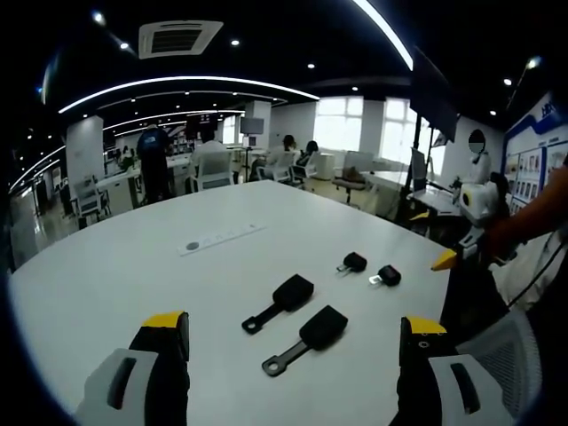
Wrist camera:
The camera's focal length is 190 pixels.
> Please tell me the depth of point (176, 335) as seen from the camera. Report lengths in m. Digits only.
0.069
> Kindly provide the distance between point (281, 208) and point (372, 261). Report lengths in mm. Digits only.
457
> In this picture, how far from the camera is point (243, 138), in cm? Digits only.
364.4
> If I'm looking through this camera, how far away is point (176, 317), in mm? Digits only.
85
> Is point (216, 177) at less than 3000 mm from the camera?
yes
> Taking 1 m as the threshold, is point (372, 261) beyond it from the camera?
no
